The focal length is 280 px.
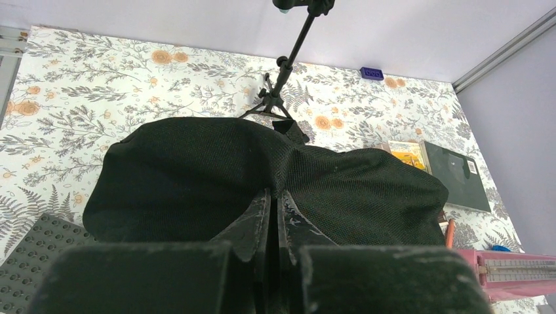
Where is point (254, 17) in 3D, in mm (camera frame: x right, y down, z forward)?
(-52, -301, 590)

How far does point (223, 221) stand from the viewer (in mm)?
145

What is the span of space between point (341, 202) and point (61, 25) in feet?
2.235

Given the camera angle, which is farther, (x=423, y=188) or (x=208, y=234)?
(x=423, y=188)

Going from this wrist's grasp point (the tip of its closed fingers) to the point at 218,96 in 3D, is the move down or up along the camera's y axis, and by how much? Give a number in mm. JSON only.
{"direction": "up", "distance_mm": 157}

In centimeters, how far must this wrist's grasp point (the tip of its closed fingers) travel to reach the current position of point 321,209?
2.6

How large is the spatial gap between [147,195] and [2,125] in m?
0.497

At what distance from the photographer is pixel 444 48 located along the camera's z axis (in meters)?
0.751

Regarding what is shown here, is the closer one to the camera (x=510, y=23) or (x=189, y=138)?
(x=189, y=138)

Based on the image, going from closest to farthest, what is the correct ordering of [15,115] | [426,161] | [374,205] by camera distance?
[374,205] < [15,115] < [426,161]

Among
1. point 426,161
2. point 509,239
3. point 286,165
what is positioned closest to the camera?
point 286,165

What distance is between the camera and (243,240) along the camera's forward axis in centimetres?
8.2

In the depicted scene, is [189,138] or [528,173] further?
[528,173]

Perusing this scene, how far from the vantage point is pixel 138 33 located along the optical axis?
23.39 inches

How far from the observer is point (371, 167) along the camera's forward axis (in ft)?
0.534

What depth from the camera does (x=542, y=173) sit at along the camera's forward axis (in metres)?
0.701

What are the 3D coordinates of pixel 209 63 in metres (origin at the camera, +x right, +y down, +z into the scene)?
(-0.159, -0.220, 0.640)

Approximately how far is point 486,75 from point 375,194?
91.2 cm

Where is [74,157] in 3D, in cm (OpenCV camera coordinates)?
(-34.8, -0.4, 47.3)

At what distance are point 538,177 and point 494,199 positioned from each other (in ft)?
0.362

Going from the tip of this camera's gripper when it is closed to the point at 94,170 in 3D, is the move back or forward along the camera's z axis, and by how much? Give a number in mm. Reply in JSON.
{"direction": "forward", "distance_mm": 325}

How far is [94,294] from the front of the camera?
31mm

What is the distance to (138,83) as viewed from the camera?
1.853 ft

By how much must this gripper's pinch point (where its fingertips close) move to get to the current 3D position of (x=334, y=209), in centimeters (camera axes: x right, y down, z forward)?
(3.2, 0.8, 0.4)

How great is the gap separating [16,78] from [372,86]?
782mm

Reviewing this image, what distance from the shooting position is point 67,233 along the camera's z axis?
1.373 ft

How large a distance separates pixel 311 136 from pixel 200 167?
0.517 metres
